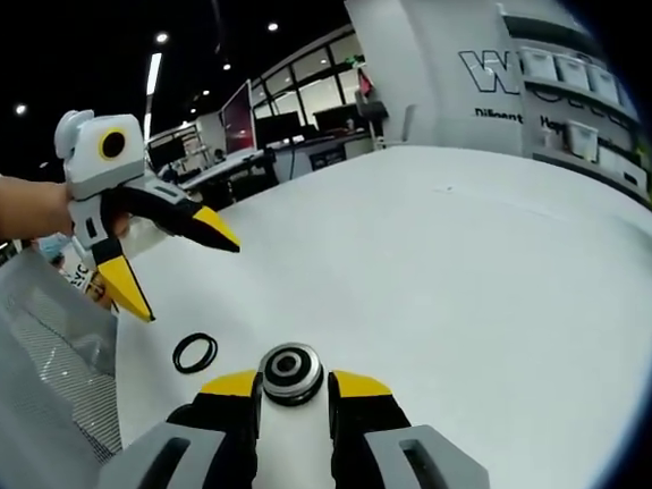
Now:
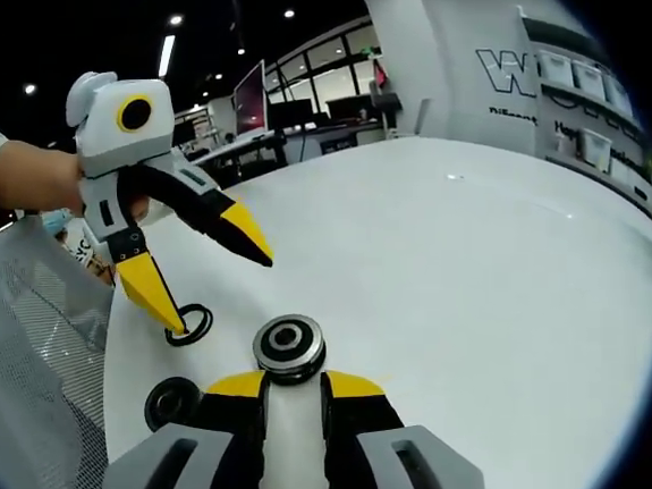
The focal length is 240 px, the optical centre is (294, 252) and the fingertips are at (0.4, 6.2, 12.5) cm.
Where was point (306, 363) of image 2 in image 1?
[306, 387]
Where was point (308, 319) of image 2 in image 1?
[306, 346]
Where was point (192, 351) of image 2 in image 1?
[200, 377]
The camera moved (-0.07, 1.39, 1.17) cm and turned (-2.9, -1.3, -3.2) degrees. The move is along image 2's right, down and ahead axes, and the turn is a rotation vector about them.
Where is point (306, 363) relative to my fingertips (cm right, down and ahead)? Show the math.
In image 1: (306, 387)
Lens distortion: too large to triangulate
Depth ~ 11.9 cm
Right of the camera ~ 0.6 cm
Down from the camera ~ 6.0 cm
From the fingertips = (right, down, depth) - fingertips = (0.6, 6.0, 11.9) - (0.4, 6.2, 12.5) = (0.2, -0.2, -0.6) cm
If I closed now, would that point be between the fingertips? yes
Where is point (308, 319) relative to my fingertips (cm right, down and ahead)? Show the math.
In image 1: (306, 346)
Lens distortion: too large to triangulate
Depth ~ 14.1 cm
Right of the camera = (x - centre x) * depth / focal length = (308 - 294) * 14.1 / 240 = 0.8 cm
Down from the camera = (y - centre y) * depth / focal length = (319 - 252) * 14.1 / 240 = 3.9 cm
From the fingertips = (right, down, depth) - fingertips = (0.8, 3.9, 14.1) - (0.4, 6.2, 12.5) = (0.4, -2.3, 1.6) cm
If I closed now, would that point be between the fingertips? no
